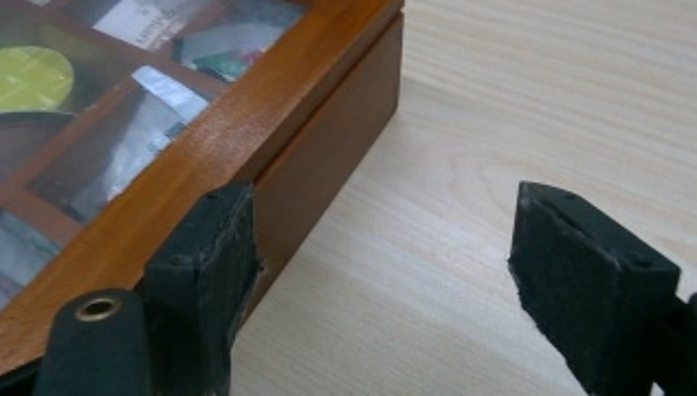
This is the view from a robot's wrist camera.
Q1. Estimate the distance between the camera and the surface at column 440, row 159.
A) 0.10 m B) 0.07 m C) 0.14 m D) 0.20 m
A1. D) 0.20 m

Q2. How far back from the lens is the surface at column 192, row 60?
A) 0.29 m B) 0.17 m
A2. B) 0.17 m

Q3. Compare the surface at column 223, row 348 with the surface at column 348, row 119: which one is closer to the camera?
A) the surface at column 348, row 119 B) the surface at column 223, row 348
A3. B) the surface at column 223, row 348

Q4. How much is the distance from the surface at column 223, row 348 to the surface at column 192, row 60?
A) 0.61 m B) 0.36 m C) 0.12 m D) 0.21 m
A4. C) 0.12 m

